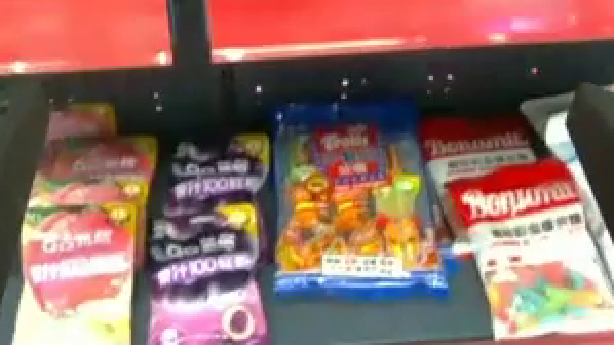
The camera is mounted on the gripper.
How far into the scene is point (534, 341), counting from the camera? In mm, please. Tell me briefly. The distance from the camera to point (534, 341) is 650 millimetres.
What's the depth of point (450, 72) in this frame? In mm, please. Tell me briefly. The range from the camera to point (450, 72) is 786 millimetres.
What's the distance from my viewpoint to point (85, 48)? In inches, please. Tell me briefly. The distance from the camera to point (85, 48) is 12.2 inches.
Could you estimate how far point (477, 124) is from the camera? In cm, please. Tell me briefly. From where the picture was taken, point (477, 124) is about 79.3 centimetres away.
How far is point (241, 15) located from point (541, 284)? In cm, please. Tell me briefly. A string stretched from point (241, 15) to point (541, 284) would measure 47.1 centimetres.
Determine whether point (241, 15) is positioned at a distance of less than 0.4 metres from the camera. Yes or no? Yes
